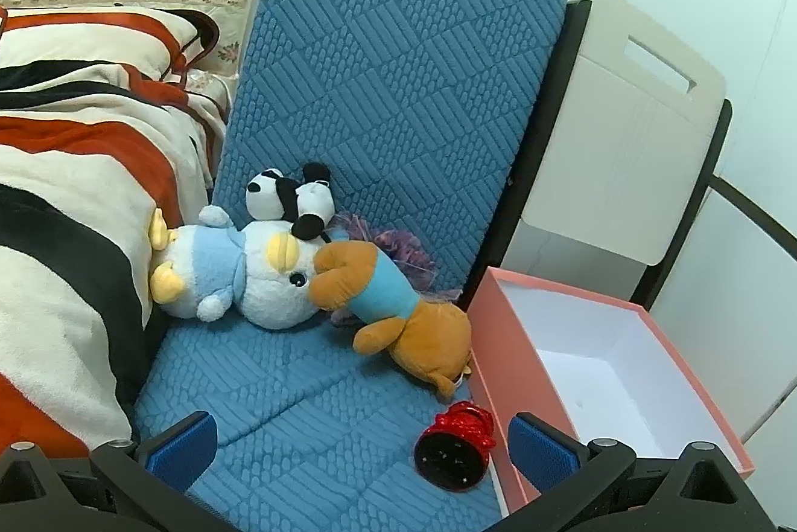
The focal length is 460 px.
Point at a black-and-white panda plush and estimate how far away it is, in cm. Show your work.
Position in the image: (275, 196)
Opposite edges: (246, 201), (333, 201)
Size in the image = 333 - 246 = 87 px
Actual size ≈ 10.1 cm
Distance from the camera = focal length * actual size / size in the image = 460 * 10.1 / 87 = 53.4 cm
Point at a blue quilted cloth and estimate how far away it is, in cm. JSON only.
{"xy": [399, 49], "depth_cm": 45.3}
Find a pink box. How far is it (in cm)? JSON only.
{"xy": [580, 359], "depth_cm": 66.4}
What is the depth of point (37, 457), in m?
0.08
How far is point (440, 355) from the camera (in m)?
0.49
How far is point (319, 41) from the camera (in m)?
0.45
